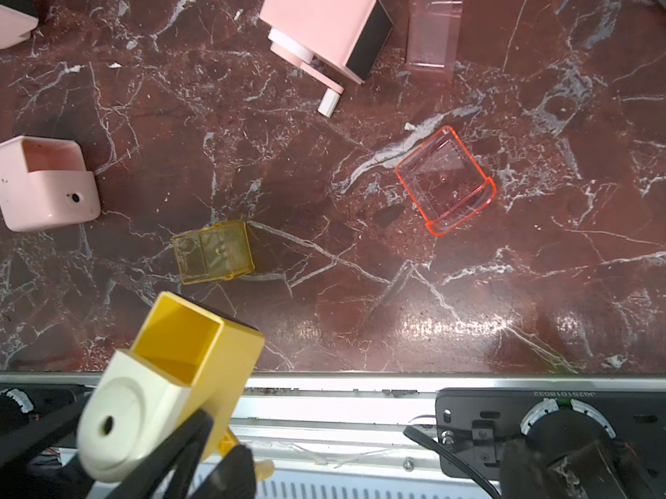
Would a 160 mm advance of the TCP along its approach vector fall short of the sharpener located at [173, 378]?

no

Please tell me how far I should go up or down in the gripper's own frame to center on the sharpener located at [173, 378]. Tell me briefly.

The gripper should go 50 mm down.

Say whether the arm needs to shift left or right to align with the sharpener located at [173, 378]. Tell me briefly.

Pretty sure it's left.

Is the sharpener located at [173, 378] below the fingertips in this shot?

No.

